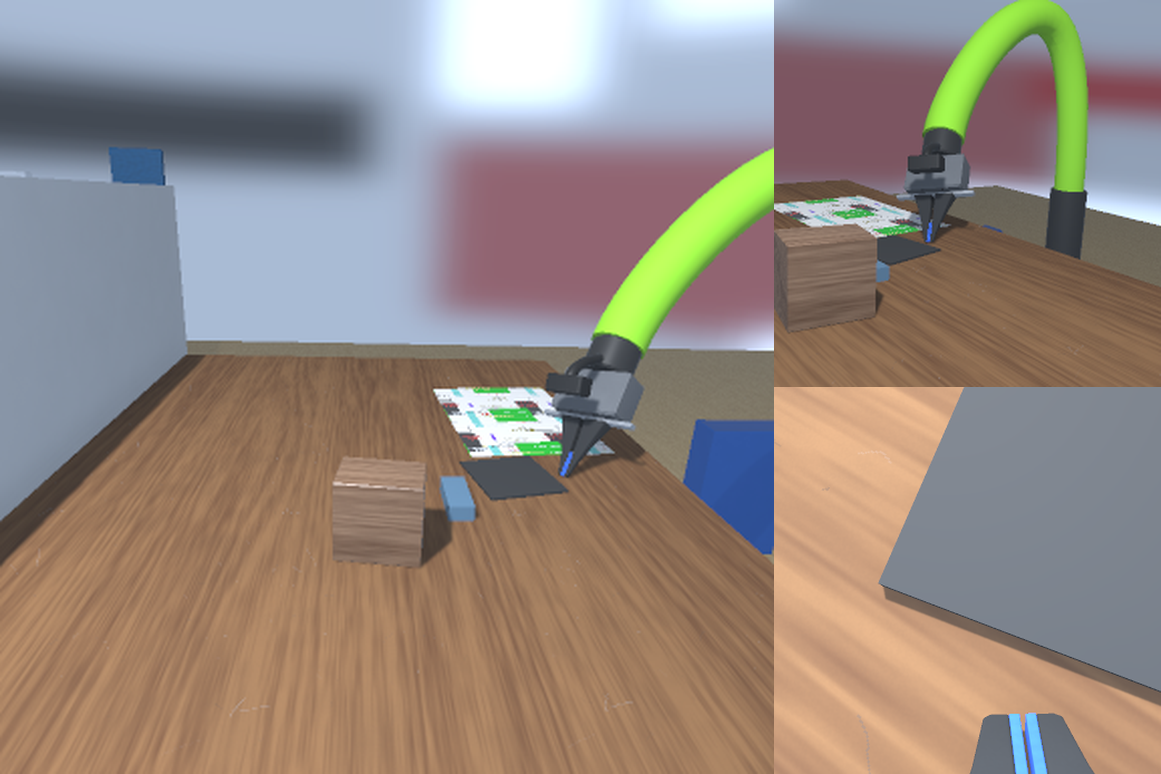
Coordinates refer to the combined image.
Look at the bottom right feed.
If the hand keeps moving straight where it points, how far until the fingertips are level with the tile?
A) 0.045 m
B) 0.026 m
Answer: B) 0.026 m
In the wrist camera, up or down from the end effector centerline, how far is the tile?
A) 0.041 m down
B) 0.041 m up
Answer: B) 0.041 m up
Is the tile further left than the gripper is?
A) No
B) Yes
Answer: A) No
